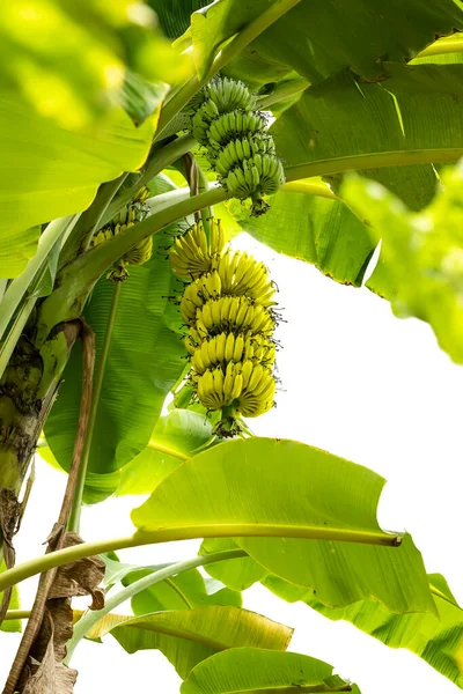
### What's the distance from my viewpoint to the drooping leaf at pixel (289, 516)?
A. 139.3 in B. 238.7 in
A

